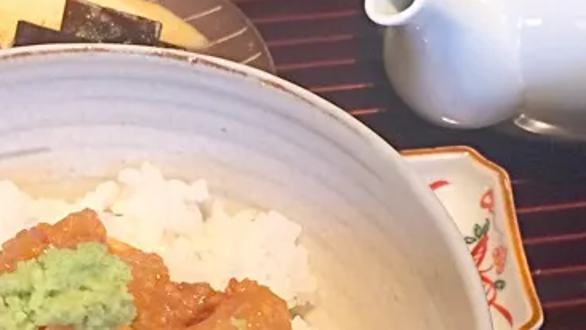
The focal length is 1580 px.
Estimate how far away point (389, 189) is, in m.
0.336
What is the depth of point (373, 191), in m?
0.341
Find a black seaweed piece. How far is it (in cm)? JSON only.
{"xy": [108, 24], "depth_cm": 41.8}
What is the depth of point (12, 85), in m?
0.353
